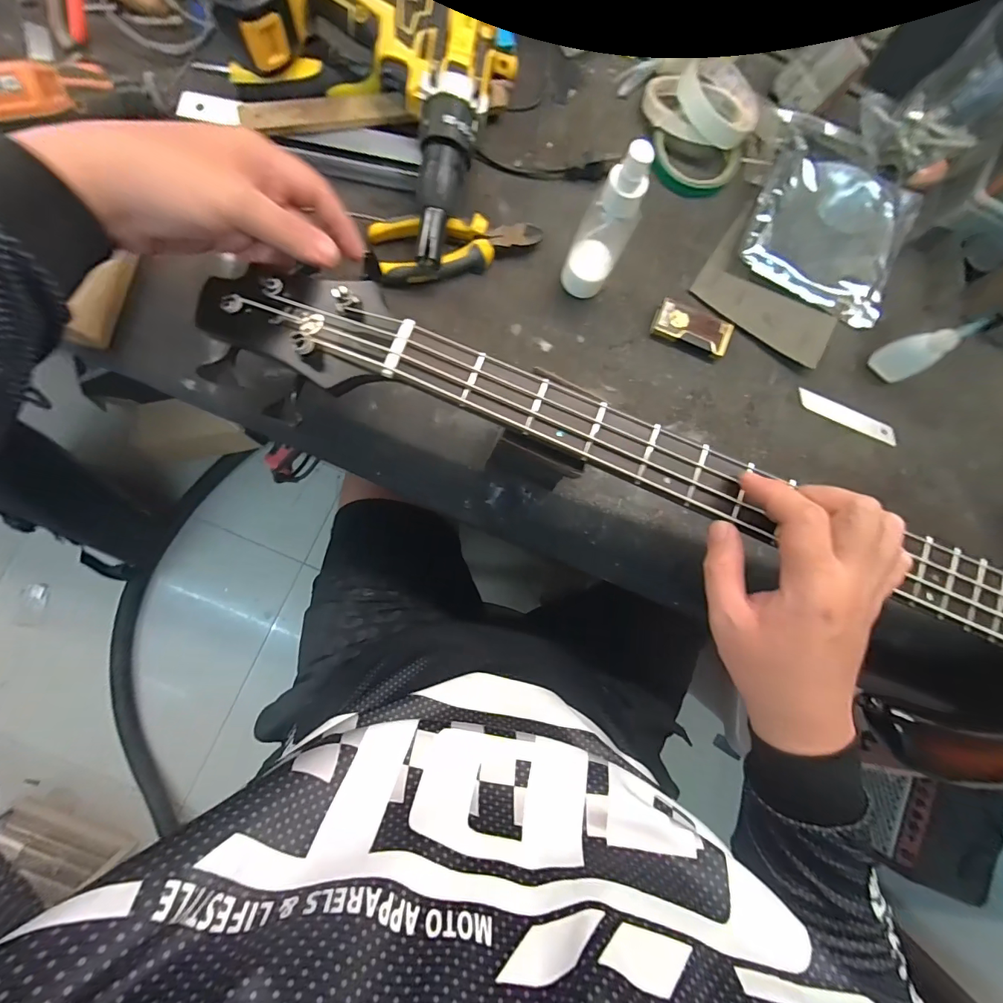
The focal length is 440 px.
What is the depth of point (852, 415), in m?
0.420
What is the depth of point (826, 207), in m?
0.418
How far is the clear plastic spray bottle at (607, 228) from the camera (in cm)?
34.8
